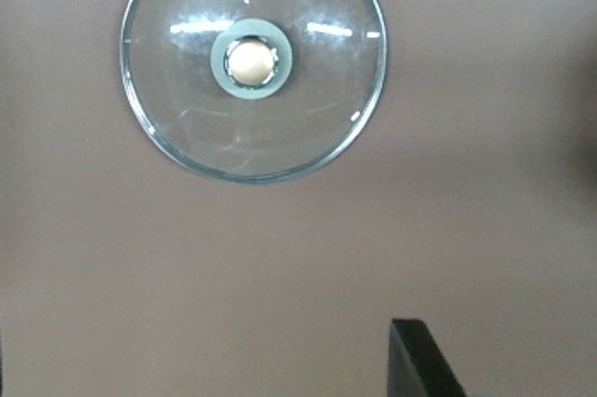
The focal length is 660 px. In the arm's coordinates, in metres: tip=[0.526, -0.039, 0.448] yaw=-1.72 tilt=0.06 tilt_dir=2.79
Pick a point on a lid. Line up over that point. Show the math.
Lid: at (253, 53)
Spot straight below the gripper: (232, 100)
Offset right in the picture ~ 0.019 m
Offset up in the picture ~ 0.046 m
Picture right, in the arm's axes = (cos(yaw), sin(yaw)) = (cos(-1.72), sin(-1.72)) = (-0.149, -0.989)
Picture up, in the arm's axes = (-sin(yaw), cos(yaw)) = (0.989, -0.149)
Move = offset right * picture right + offset up * picture up = 0.019 * (-0.149, -0.989) + 0.046 * (0.989, -0.149) = (0.043, -0.026) m
Goal = tip + move = (0.526, -0.039) + (0.043, -0.026) = (0.569, -0.065) m
Length of the move = sqrt(0.043**2 + (-0.026)**2) = 0.050 m
Already lined up (within 0.02 m)? 0.050 >= 0.02, so no
